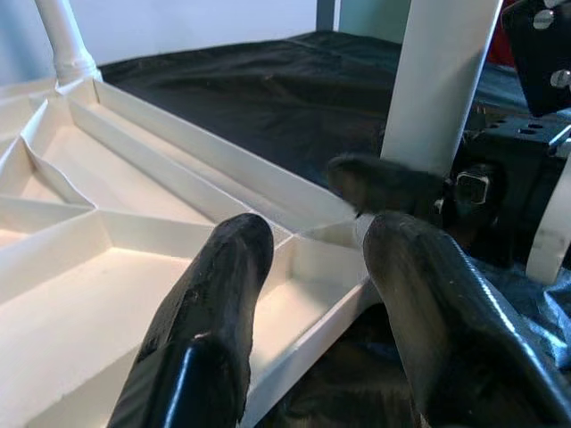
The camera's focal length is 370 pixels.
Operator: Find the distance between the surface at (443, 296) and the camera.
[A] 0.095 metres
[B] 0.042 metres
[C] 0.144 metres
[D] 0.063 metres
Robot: [D] 0.063 metres
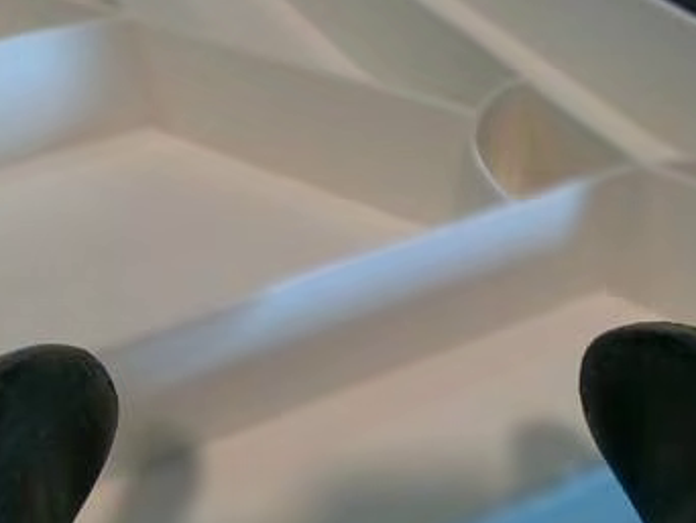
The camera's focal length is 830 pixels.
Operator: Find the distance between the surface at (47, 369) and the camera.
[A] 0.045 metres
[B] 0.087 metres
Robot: [B] 0.087 metres
